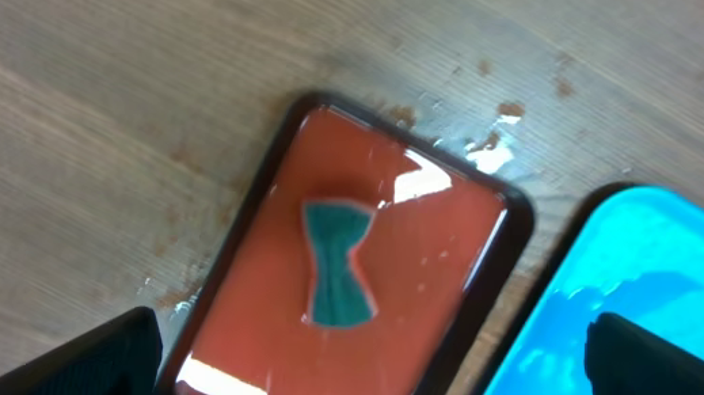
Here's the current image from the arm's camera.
Operator: For this image, determine the depth of the red black-rimmed tray located at column 346, row 175.
Robot: 33 centimetres
Operator: Is the red black-rimmed tray located at column 346, row 175 leftwards compared to the claw?
Robot: yes
